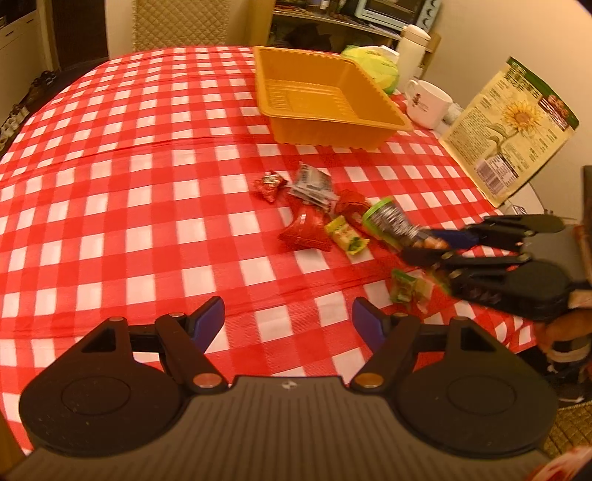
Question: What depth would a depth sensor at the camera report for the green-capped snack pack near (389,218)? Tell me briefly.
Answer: Approximately 24.1 centimeters.

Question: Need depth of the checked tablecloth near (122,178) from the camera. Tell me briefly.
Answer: Around 28.4 centimeters.

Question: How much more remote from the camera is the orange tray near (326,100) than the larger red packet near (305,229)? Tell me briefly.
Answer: 21.2 centimeters more distance.

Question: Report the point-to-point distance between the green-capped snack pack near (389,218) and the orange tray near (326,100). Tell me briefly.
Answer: roughly 33.3 centimeters

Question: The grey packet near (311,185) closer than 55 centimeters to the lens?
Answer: Yes.

